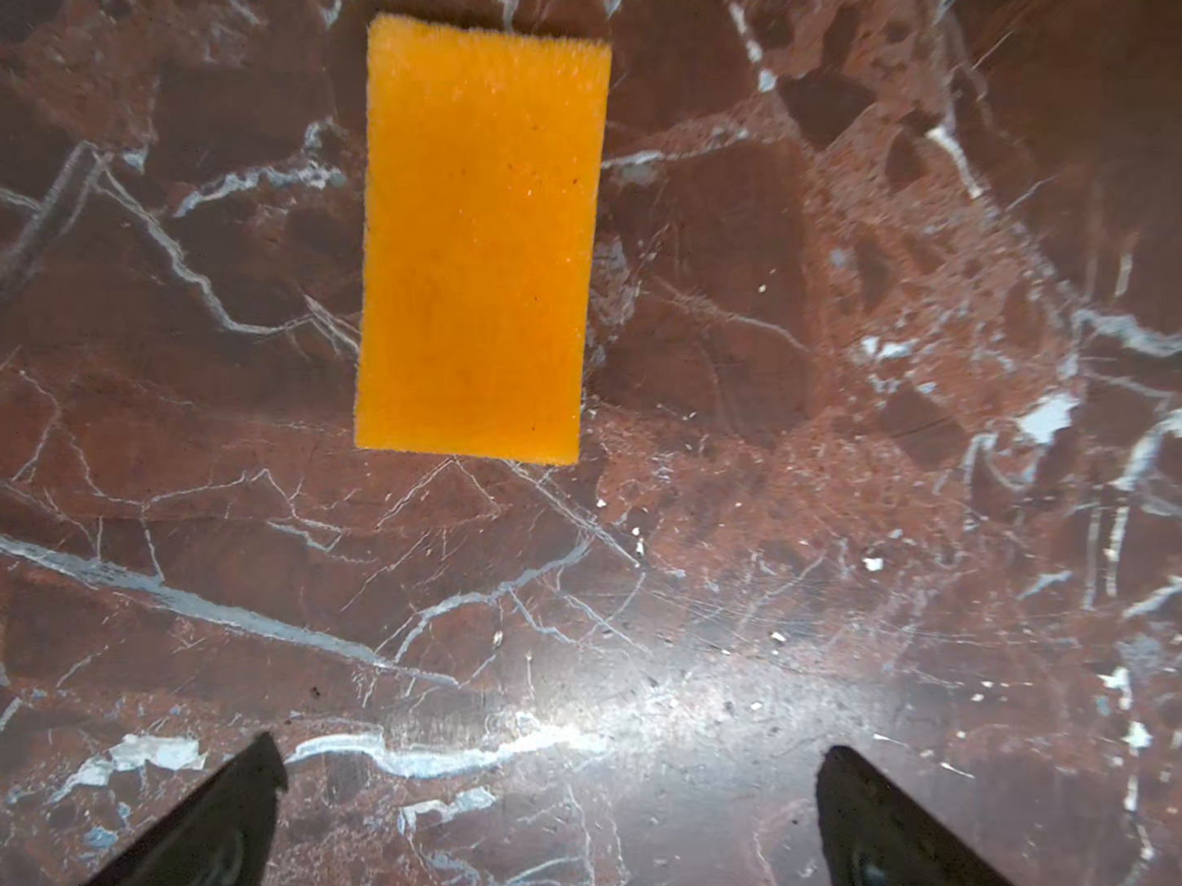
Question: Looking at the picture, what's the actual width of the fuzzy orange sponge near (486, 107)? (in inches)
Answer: approx. 2.6 in

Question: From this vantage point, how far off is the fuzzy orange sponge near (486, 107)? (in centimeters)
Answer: approx. 16.0 cm

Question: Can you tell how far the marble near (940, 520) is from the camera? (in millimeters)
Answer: approx. 199 mm

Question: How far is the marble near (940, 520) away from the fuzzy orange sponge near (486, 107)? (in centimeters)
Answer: approx. 20.1 cm

